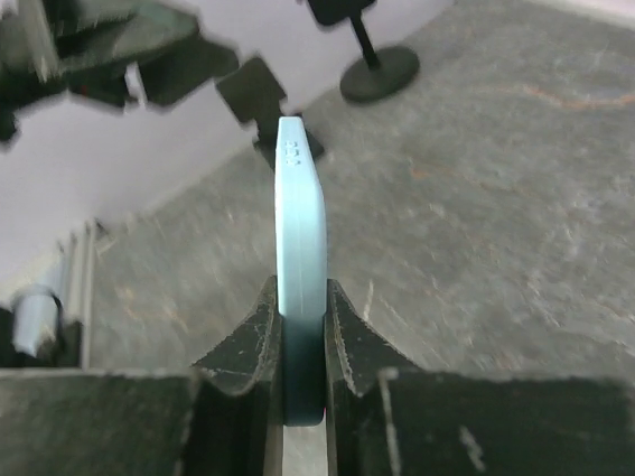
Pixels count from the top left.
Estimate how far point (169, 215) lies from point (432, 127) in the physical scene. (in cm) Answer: 38.5
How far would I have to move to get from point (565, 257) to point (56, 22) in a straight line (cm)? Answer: 37.8
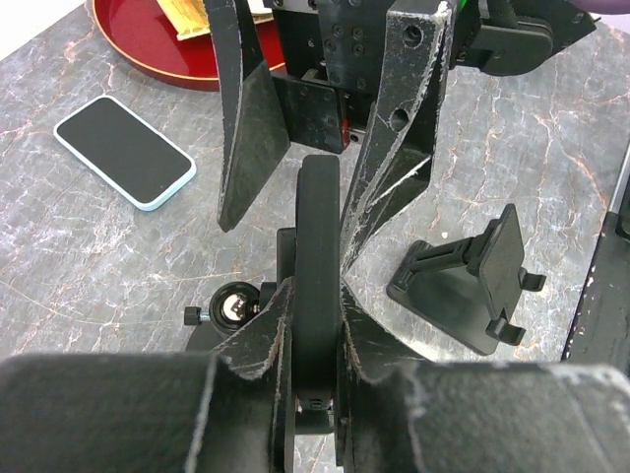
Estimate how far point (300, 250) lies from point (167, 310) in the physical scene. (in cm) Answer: 29.3
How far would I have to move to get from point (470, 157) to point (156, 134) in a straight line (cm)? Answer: 35.8
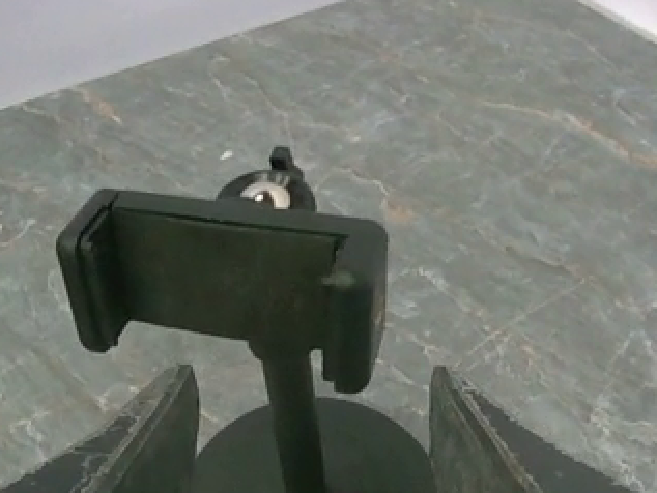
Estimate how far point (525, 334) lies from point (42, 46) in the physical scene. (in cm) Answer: 47.0
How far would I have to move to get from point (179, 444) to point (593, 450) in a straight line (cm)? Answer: 27.1
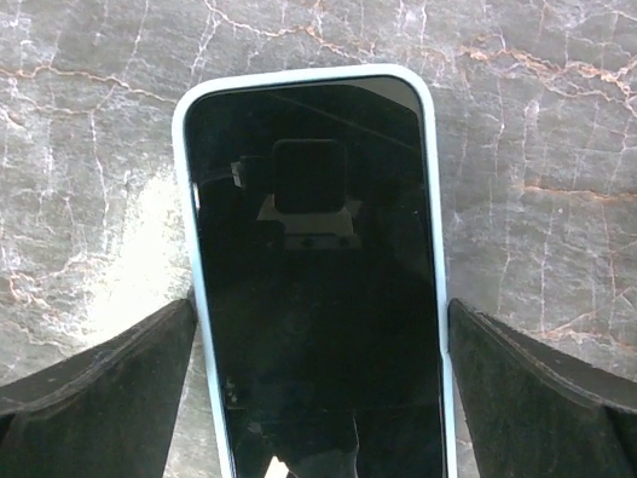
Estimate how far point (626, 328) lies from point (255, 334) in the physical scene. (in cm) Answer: 12.6
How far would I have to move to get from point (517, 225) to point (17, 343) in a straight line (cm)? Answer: 16.8
